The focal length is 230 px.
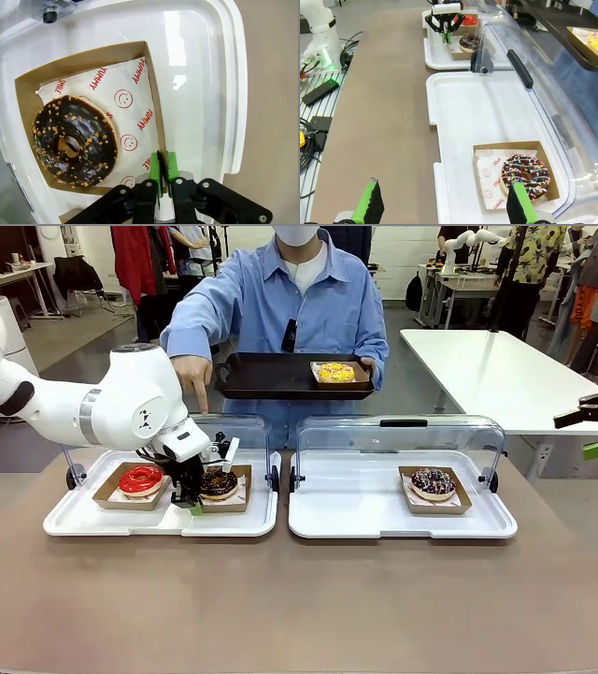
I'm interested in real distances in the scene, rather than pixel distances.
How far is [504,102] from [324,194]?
46.2 centimetres

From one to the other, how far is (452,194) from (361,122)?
27.4 cm

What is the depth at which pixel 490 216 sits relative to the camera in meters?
0.369

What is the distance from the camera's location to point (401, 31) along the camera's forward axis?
33.53 inches

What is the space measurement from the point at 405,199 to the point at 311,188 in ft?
1.106

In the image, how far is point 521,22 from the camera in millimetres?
3307

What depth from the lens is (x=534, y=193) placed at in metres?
0.365

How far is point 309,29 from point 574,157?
3.706 meters

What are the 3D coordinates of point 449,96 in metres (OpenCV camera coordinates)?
(0.000, -0.040, 0.579)

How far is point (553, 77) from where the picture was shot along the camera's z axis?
0.350 meters

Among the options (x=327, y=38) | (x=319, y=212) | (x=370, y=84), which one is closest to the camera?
(x=319, y=212)

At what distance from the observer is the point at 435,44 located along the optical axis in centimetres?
76.3

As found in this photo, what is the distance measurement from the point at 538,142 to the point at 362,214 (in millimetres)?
417

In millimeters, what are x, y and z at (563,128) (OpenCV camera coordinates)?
(145, 20, 271)

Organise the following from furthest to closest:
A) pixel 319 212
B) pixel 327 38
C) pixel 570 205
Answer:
pixel 327 38 → pixel 319 212 → pixel 570 205

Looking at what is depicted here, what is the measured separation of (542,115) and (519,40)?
0.201 metres

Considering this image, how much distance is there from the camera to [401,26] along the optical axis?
885 mm

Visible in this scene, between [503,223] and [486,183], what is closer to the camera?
[503,223]

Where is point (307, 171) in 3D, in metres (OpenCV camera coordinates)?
(-0.410, 0.170, 0.572)

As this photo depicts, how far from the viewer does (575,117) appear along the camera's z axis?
29.1cm

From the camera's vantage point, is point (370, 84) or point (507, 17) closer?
point (507, 17)

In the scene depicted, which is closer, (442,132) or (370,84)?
(442,132)

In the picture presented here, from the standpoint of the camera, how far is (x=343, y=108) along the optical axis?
1.801ft
